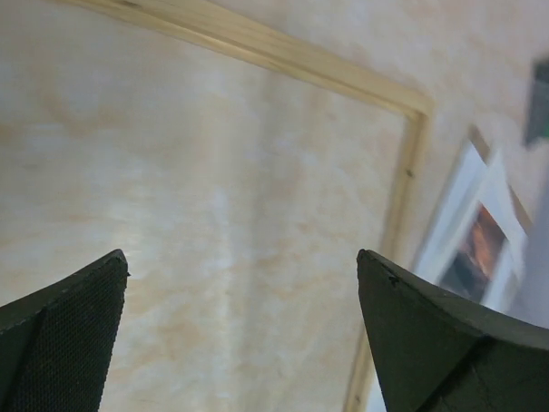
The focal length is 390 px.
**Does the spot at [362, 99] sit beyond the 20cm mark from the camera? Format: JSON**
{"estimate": true}

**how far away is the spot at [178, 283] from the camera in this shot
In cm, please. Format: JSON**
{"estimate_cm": 25.9}

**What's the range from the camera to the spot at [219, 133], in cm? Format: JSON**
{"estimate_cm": 25.6}

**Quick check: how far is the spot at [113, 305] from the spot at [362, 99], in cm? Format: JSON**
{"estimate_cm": 28.6}

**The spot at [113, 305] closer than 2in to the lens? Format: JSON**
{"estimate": false}

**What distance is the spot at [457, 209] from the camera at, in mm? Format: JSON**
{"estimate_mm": 526}

